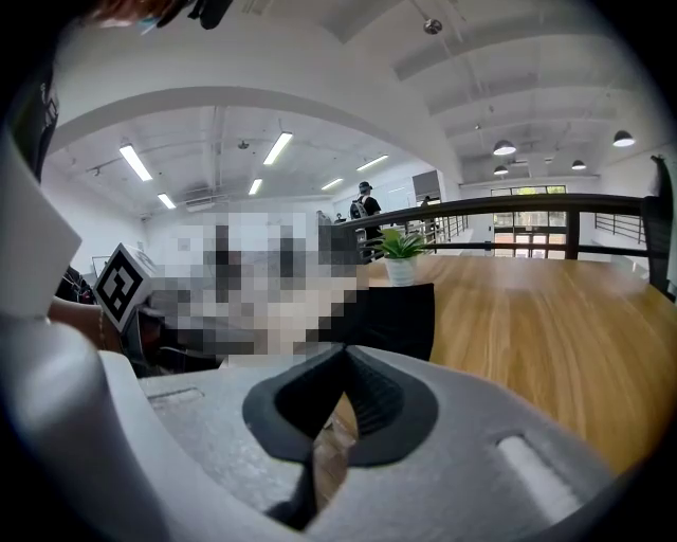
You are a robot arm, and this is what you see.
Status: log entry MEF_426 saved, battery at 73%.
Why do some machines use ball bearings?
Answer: Ball bearings reduce friction so that parts can turn smoothly and wear out more slowly.
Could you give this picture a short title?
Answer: Gripper's View of a Bright Workspace
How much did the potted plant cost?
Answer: Can't tell from the photo.
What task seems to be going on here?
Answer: A gripper is being held near a wooden table with a potted plant on it, but it isn't clear what it will do next.
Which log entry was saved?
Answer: MEF_426
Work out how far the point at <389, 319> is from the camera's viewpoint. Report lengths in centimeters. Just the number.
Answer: 32
